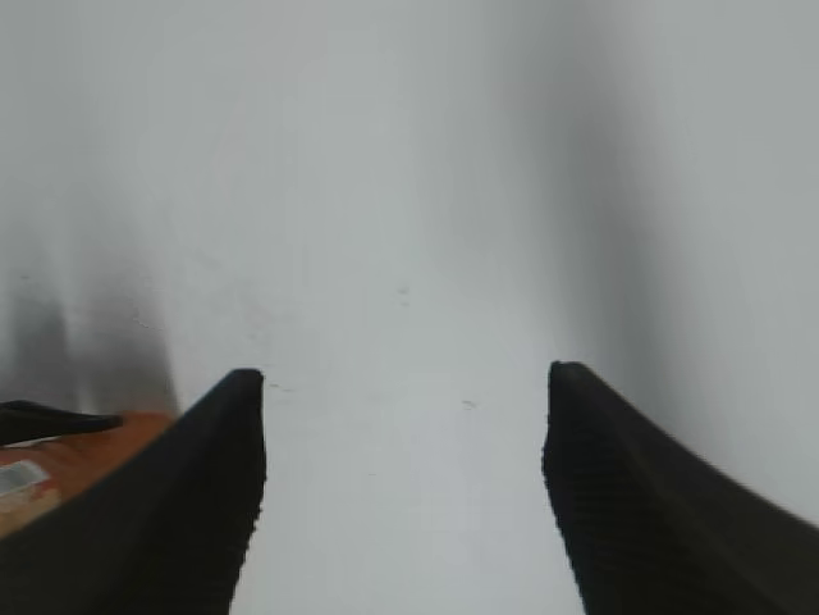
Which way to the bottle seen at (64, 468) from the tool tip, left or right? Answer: Left
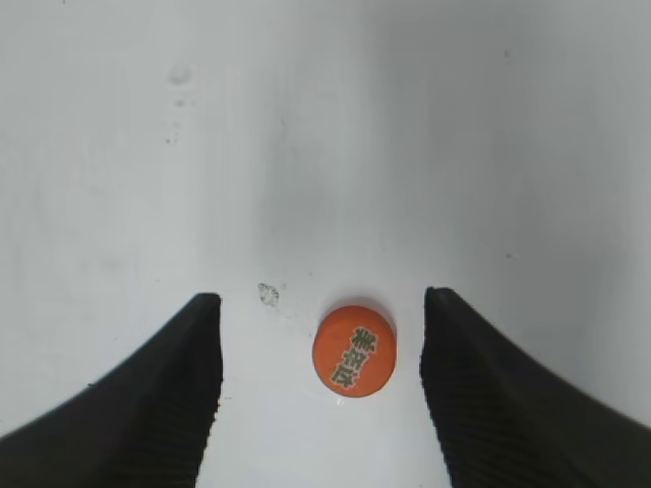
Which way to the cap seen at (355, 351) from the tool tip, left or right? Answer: Right
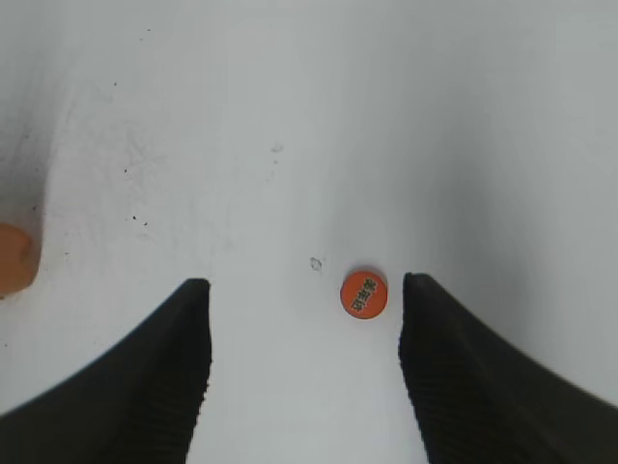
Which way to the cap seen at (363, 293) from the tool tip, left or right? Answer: Right
